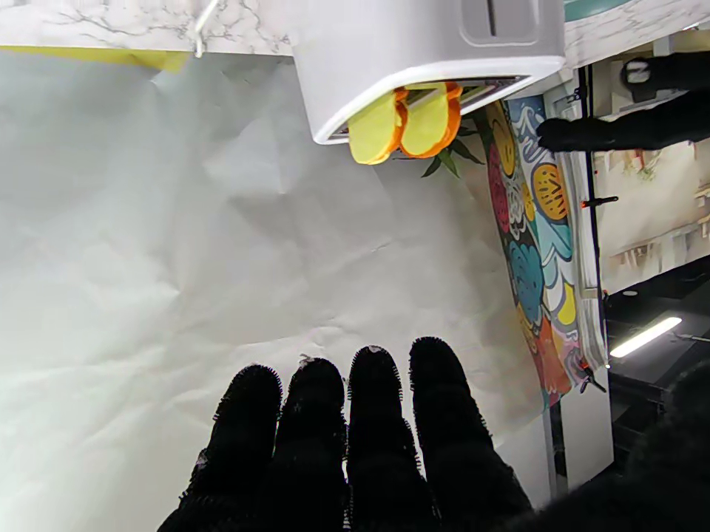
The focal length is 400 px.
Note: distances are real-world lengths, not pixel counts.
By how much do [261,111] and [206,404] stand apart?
0.629m

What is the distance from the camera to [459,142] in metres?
1.134

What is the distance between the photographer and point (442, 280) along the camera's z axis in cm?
103.3

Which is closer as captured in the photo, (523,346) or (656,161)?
(523,346)

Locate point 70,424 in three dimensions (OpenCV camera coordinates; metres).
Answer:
(-0.473, 0.265, 0.699)

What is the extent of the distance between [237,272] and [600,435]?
2.612 meters

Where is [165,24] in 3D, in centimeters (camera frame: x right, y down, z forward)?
(-20.8, -26.8, 46.0)

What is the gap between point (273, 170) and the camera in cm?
92.9

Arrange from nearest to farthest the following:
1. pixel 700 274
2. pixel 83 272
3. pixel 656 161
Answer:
pixel 83 272
pixel 656 161
pixel 700 274

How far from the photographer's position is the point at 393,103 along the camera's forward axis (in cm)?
27.5

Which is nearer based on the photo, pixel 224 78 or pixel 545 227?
pixel 224 78

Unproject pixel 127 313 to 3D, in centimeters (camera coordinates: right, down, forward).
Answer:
(-41.1, 8.7, 76.0)

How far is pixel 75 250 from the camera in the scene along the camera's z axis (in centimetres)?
68.9

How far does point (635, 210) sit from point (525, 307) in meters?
1.984

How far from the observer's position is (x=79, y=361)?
27.78 inches

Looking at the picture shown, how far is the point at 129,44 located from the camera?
19.41 inches

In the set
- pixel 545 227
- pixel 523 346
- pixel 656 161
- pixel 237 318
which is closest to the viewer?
pixel 237 318

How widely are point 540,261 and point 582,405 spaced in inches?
62.49

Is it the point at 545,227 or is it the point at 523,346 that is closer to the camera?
the point at 523,346

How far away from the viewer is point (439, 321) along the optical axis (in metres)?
1.016

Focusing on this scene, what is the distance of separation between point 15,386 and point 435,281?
831 millimetres

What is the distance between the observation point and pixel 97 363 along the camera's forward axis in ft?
2.384

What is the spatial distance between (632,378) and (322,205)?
12.522 ft
